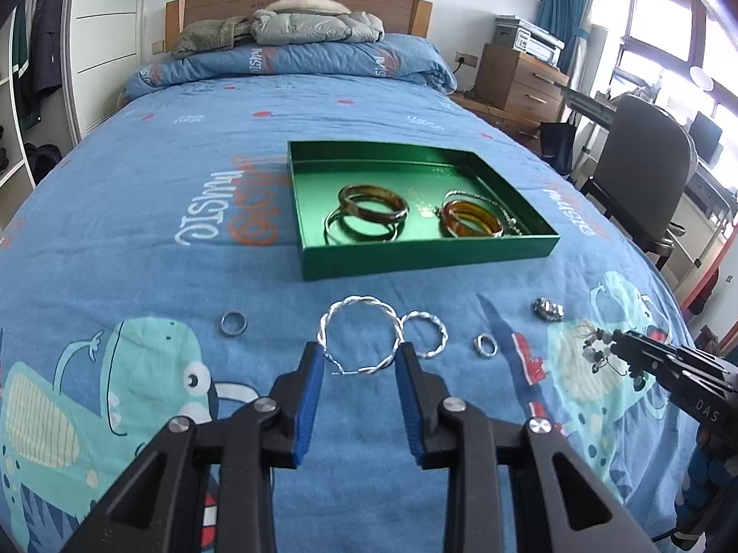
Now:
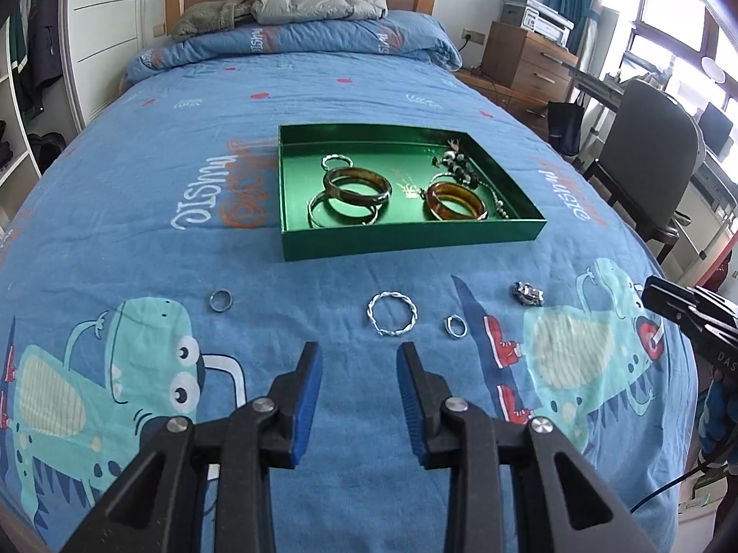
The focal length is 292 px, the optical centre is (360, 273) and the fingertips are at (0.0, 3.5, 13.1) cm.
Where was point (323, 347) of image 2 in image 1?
[352, 373]
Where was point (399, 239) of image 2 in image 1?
[420, 257]
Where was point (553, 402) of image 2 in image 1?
[580, 415]
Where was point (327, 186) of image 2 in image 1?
[343, 203]
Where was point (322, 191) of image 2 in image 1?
[338, 209]
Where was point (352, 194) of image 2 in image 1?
[369, 212]
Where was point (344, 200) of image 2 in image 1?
[362, 218]
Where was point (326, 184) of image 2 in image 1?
[342, 201]
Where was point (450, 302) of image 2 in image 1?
[478, 321]
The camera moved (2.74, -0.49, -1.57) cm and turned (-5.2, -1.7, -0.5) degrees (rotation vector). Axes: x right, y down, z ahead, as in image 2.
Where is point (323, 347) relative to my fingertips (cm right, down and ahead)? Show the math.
Match in image 1: (352, 373)
Lens distortion: small
With the camera's turn undone = (352, 373) rotated by (5.2, 1.7, 0.5) degrees = (360, 344)
Shift in x = 360 - 323 = 37 px
Pixels from centre = 360 - 360 = 0 px
Depth = (focal length * move right - pixels from centre * move ahead) / shift = (292 * 2.74 - 0 * (-1.57)) / 37 = (800.08 - 0) / 37 = 800.08 / 37 = 21.6 cm
Right of the camera: about -2.8 cm
Down from the camera: about 5.7 cm
Offset = (right, down, depth) - fingertips = (-2.8, 5.7, 21.6) - (0.0, 3.5, 13.1) = (-2.8, 2.2, 8.5) cm
Between the fingers? no
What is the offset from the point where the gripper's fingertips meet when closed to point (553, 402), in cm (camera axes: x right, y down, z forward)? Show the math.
Match in image 1: (580, 415)
Lens distortion: too large to triangulate
Estimated depth: about 19.8 cm
Right of the camera: about 17.2 cm
Down from the camera: about 11.5 cm
Offset = (right, down, depth) - fingertips = (17.2, 11.5, 19.8) - (0.0, 3.5, 13.1) = (17.2, 8.0, 6.7) cm
Between the fingers? no
